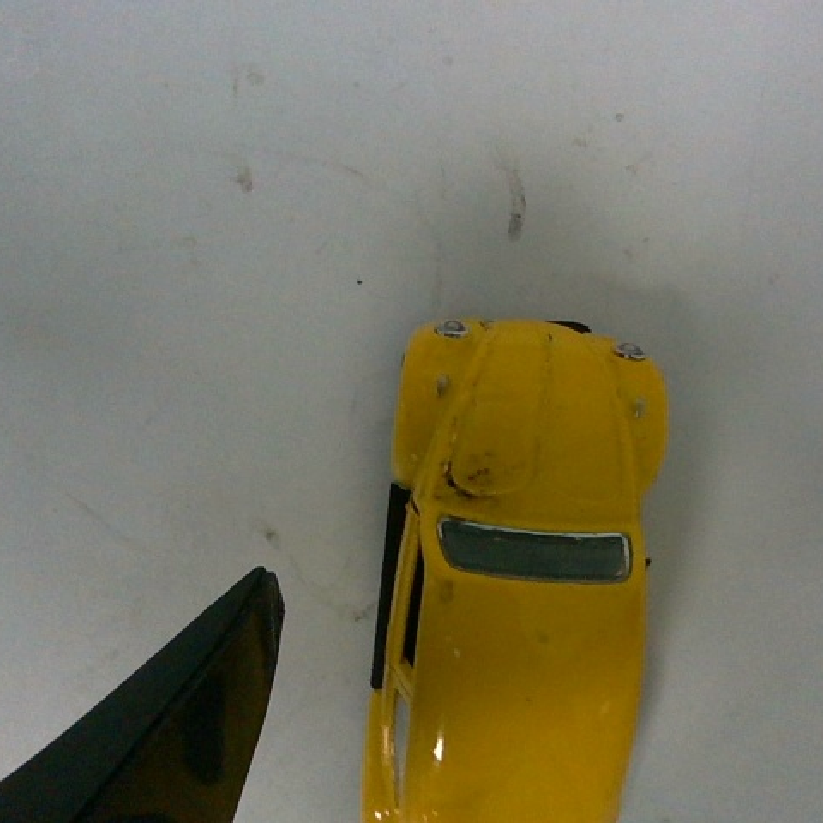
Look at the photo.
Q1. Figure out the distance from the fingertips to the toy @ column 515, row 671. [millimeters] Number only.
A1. 14

